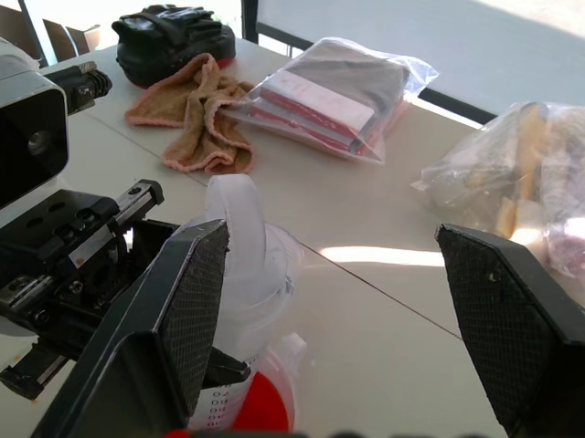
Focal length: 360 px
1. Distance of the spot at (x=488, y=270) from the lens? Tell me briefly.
Maybe 3.0 inches.
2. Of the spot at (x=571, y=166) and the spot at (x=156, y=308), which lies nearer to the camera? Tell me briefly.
The closer one is the spot at (x=156, y=308).
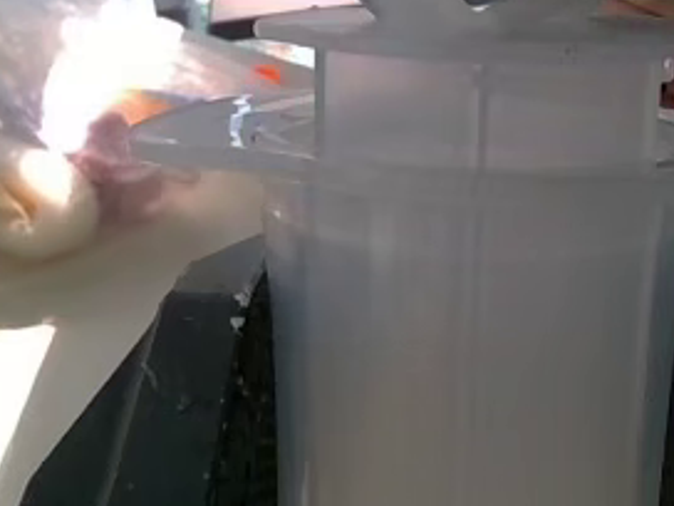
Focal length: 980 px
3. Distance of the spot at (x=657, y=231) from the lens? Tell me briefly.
Maybe 3.1 inches.
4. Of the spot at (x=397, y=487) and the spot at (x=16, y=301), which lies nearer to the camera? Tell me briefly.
The closer one is the spot at (x=397, y=487).
